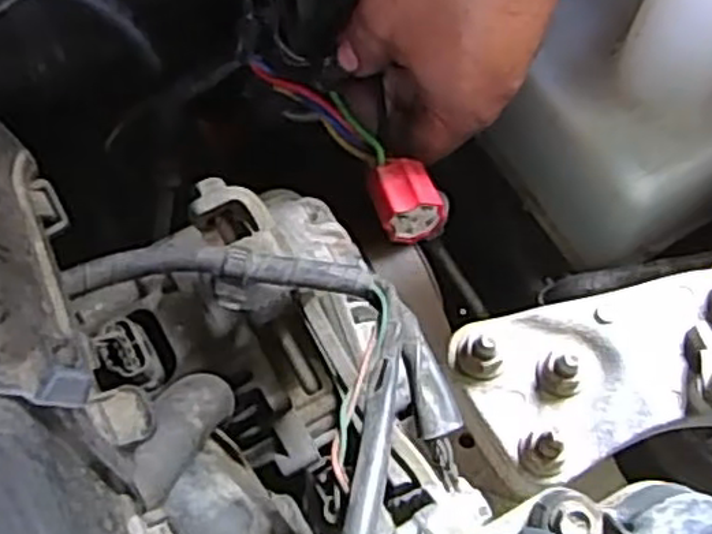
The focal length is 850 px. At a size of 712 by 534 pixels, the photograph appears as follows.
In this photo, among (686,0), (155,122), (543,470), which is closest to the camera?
(543,470)

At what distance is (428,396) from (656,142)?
197mm

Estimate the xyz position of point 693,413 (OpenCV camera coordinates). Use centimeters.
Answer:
(12.1, 5.2, 29.5)

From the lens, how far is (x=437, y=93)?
35.9 cm

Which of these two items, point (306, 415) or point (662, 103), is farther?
point (662, 103)

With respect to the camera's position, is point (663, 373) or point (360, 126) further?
point (360, 126)

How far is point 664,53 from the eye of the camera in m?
0.371

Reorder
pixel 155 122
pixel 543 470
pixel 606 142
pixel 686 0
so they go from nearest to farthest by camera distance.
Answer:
pixel 543 470, pixel 686 0, pixel 606 142, pixel 155 122

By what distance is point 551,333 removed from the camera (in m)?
0.318

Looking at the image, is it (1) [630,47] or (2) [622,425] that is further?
(1) [630,47]

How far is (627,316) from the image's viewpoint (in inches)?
12.38

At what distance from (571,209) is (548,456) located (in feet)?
0.577

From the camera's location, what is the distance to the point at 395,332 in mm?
264

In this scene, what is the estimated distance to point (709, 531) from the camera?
232 mm

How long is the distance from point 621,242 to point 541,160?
0.195ft

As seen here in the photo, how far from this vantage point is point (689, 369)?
30.0cm

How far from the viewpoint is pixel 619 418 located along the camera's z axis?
302 millimetres

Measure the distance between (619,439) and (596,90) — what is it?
0.177m

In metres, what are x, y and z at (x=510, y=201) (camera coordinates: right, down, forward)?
(0.086, -0.036, 0.472)

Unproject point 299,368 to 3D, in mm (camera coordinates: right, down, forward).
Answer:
(-20, 37, 315)

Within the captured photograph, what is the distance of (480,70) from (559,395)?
13.5 centimetres

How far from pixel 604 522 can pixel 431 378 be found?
7.0cm

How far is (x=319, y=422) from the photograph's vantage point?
1.189ft
